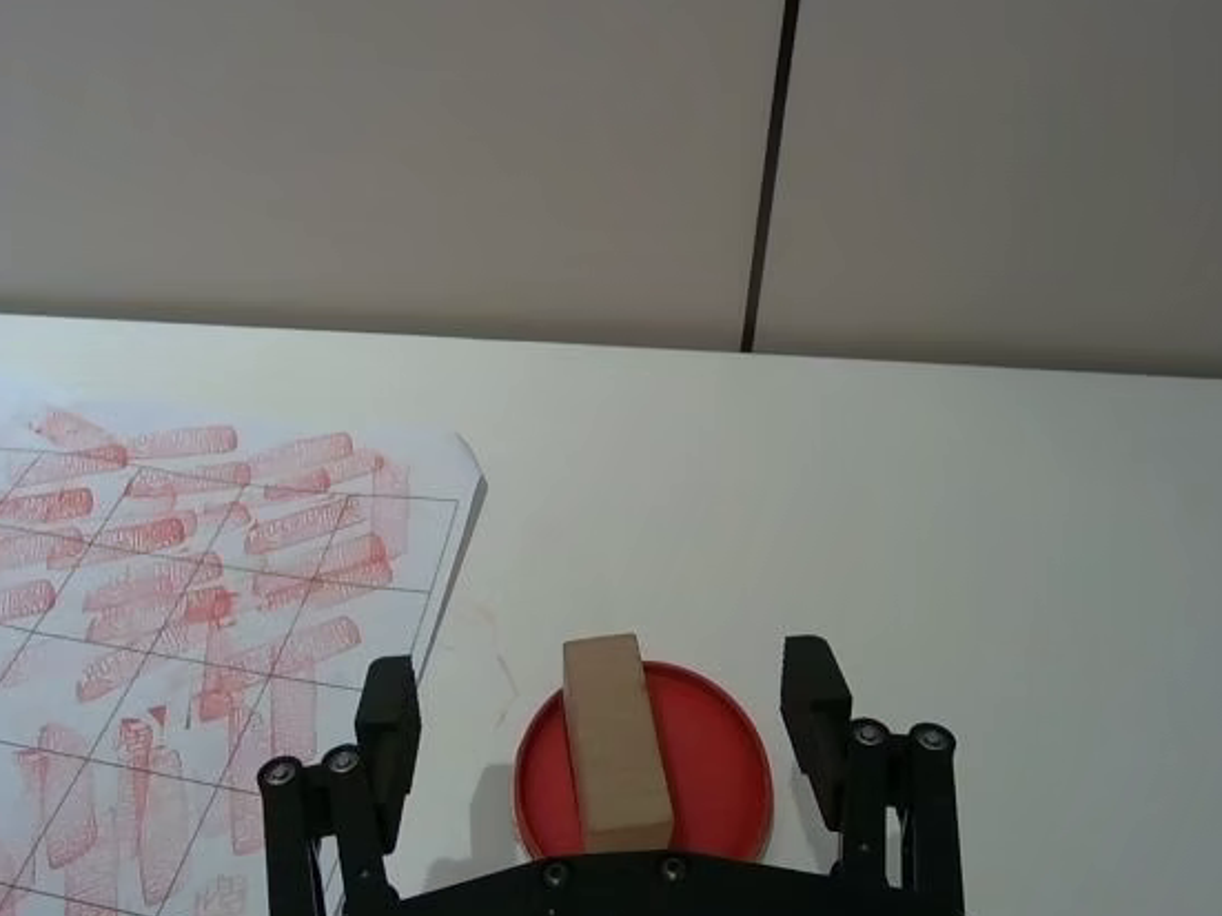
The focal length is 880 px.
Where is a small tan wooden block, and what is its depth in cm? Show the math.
Location: (619, 781)
Opposite edges: (572, 751), (655, 738)
Size in pixels = √((655 - 572)² + (751 - 738)²) = 84 px
Real size ≈ 1.9 cm
Distance = focal length · real size / size in pixels = 880 · 1.9 / 84 = 19.9 cm
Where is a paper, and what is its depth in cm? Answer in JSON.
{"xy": [131, 602], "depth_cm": 27.0}
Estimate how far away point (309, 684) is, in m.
0.251
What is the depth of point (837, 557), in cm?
27.3
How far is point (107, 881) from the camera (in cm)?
21.8
